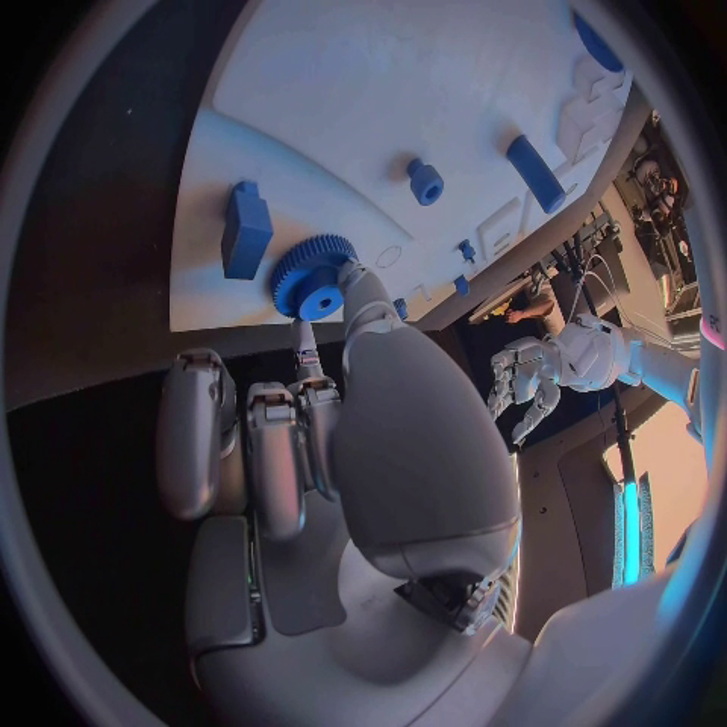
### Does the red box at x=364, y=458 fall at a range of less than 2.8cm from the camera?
not in the image

